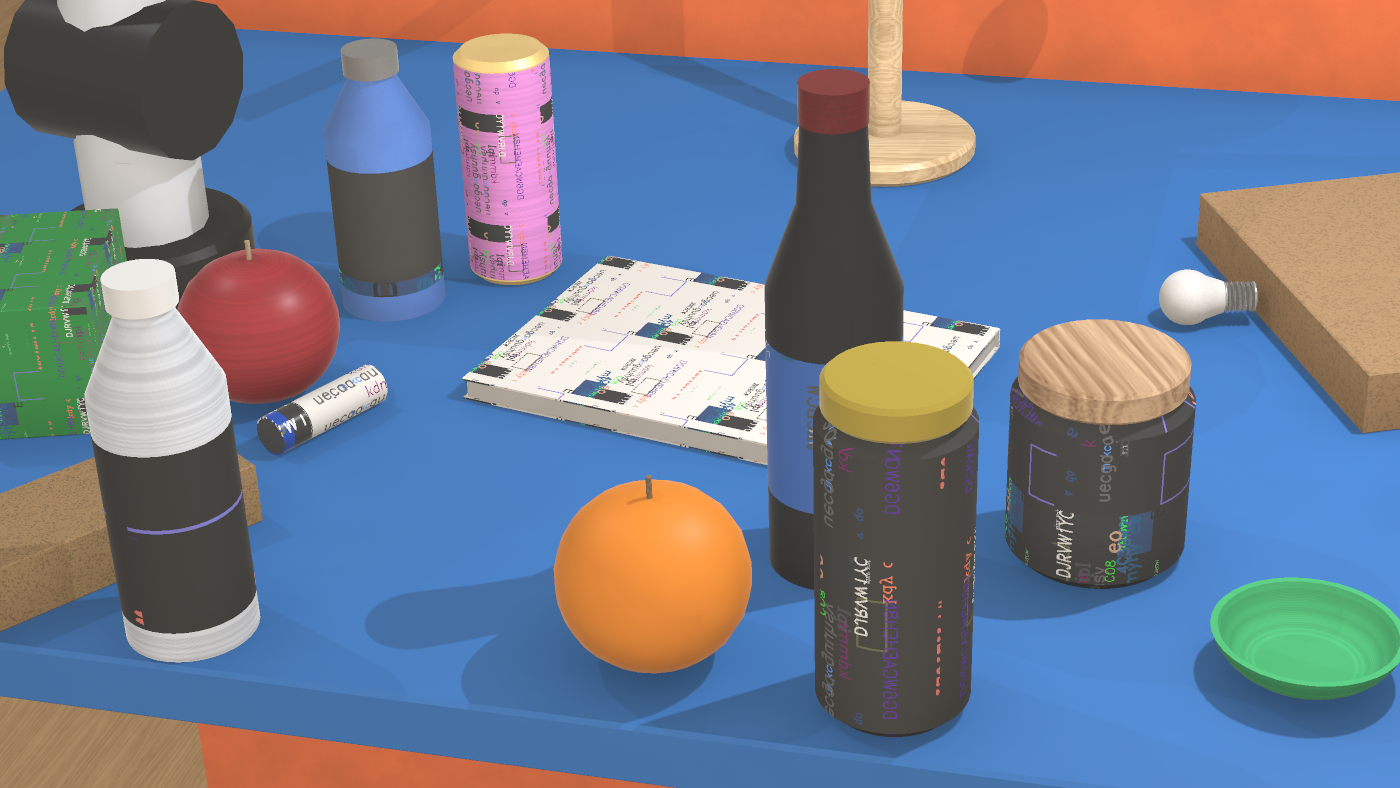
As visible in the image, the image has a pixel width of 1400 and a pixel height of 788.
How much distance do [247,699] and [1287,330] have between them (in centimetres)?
57.6

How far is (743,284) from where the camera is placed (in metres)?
1.31

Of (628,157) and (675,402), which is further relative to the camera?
(628,157)

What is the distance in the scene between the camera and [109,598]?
42.16 inches

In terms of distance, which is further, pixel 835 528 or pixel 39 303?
pixel 39 303

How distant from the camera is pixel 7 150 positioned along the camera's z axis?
1.54m

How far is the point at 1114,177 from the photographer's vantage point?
4.760 ft

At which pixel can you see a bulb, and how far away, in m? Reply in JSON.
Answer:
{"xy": [1203, 297], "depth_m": 1.257}

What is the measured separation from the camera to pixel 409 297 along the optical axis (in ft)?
4.28

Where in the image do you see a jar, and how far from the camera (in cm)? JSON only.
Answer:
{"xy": [1099, 453], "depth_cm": 101.4}

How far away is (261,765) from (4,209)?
76.2 cm

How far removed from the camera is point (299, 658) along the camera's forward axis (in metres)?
1.02

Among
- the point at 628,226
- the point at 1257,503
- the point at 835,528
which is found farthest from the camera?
the point at 628,226

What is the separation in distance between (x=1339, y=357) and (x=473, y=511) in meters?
0.44

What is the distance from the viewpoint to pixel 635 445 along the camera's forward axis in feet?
3.87

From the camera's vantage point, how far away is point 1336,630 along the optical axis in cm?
100.9

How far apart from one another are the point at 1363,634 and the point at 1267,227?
0.36 metres

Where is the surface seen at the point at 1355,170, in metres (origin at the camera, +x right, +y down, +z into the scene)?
(0.402, -0.137, 1.449)

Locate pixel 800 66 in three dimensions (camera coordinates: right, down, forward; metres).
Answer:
(0.069, -0.226, 1.633)
